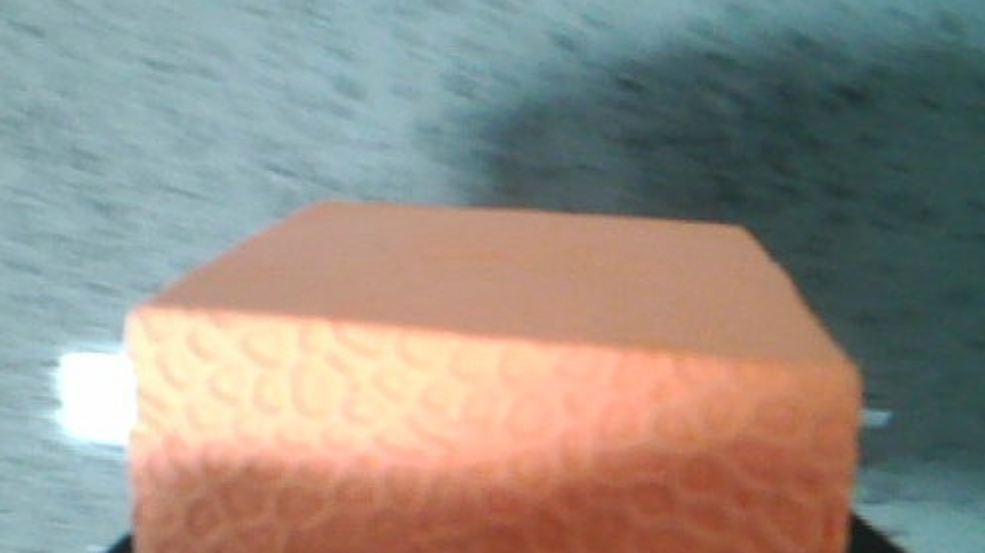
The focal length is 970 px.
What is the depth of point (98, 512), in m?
0.190
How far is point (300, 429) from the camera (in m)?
0.081
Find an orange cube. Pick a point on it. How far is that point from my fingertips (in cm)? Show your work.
Where the fingertips would meet: pixel (510, 526), depth: about 11.7 cm
Orange cube: pixel (494, 478), depth: about 8.0 cm
Ahead = object depth - fingertip depth = 8.0 - 11.7 = -3.7 cm
Right of the fingertips: about -0.2 cm
Down from the fingertips: about -1.4 cm
Distance = sqrt(ahead^2 + right^2 + down^2) = sqrt((-3.7)^2 + (-0.2)^2 + (-1.4)^2) = 4.0 cm
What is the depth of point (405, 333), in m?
0.079
